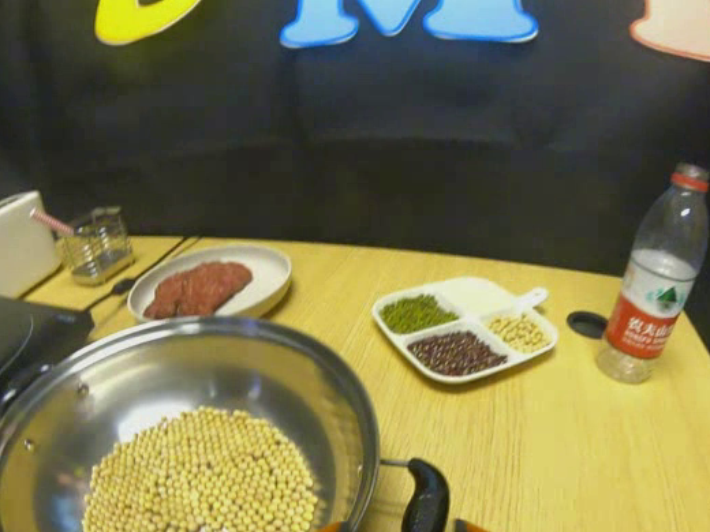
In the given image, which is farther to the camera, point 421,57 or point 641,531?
point 421,57

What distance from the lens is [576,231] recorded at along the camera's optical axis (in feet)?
1.862

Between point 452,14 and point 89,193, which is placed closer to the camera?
point 452,14

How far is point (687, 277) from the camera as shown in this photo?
0.278m

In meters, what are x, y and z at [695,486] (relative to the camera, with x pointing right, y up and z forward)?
(0.255, -0.175, 0.213)

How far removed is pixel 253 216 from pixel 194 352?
426 millimetres

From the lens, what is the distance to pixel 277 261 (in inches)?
23.13

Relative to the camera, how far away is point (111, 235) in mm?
624

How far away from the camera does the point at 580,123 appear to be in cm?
50.6

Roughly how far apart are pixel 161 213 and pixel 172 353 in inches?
20.95

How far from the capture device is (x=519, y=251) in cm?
61.0

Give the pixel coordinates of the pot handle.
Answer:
(418, 516)

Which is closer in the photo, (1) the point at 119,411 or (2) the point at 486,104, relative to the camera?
(1) the point at 119,411

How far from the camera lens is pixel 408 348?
1.299ft

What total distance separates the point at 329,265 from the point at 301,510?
424mm

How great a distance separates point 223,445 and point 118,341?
5.15 inches

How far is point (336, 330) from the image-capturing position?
1.509 feet

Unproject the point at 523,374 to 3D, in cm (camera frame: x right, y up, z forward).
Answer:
(15.4, -11.0, 36.7)
